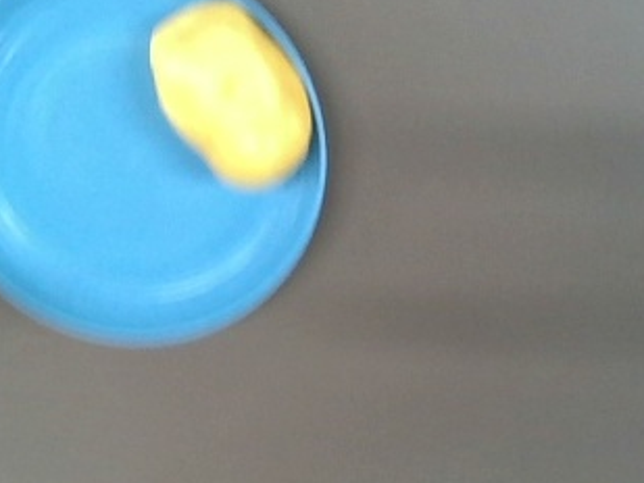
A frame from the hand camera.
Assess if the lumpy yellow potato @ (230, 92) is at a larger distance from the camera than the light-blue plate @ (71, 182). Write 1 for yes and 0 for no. 0
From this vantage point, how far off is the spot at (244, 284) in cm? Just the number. 44
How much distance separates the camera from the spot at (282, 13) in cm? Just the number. 41
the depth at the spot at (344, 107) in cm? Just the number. 43
